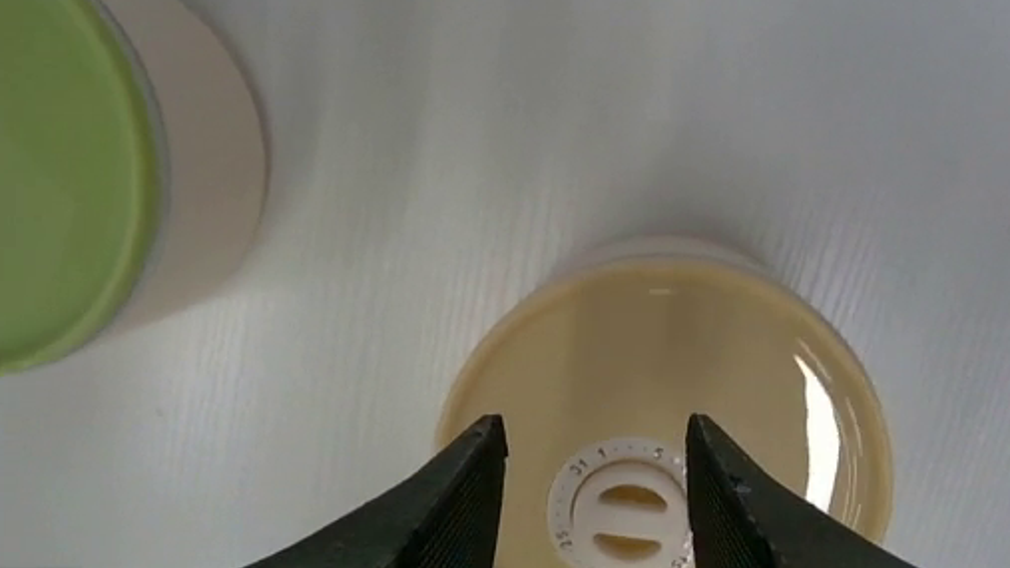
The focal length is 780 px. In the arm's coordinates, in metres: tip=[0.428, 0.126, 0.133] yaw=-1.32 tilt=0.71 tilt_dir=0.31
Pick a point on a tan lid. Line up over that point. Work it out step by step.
Tan lid: pixel (646, 337)
Going straight down, the gripper lands at: (601, 374)
Gap right in the image ≈ 0.011 m
Gap up in the image ≈ 0.010 m
Image right, in the arm's axes = (cos(yaw), sin(yaw)) = (cos(-1.32), sin(-1.32)) = (0.248, -0.969)
Image up, in the arm's axes = (-sin(yaw), cos(yaw)) = (0.969, 0.248)
Move = gap right × image right + gap up × image up = 0.011 × (0.248, -0.969) + 0.010 × (0.969, 0.248) = (0.012, -0.008) m
Target = tip + move = (0.428, 0.126) + (0.012, -0.008) = (0.440, 0.118) m
Length of the move = √(0.012² + (-0.008)²) = 0.014 m
Lined up already (within 0.02 m)? 0.014 < 0.02, so yes
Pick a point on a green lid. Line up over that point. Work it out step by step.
Green lid: pixel (62, 128)
Going straight down, the gripper lands at: (601, 374)
Gap right in the image ≈ -0.131 m
Gap up in the image ≈ 0.058 m
Image right, in the arm's axes = (cos(yaw), sin(yaw)) = (cos(-1.32), sin(-1.32)) = (0.248, -0.969)
Image up, in the arm's axes = (-sin(yaw), cos(yaw)) = (0.969, 0.248)
Move = gap right × image right + gap up × image up = -0.131 × (0.248, -0.969) + 0.058 × (0.969, 0.248) = (0.024, 0.141) m
Target = tip + move = (0.428, 0.126) + (0.024, 0.141) = (0.452, 0.267) m
Length of the move = √(0.024² + 0.141²) = 0.143 m
Lined up already (within 0.02 m)? 0.143 ≥ 0.02, so no
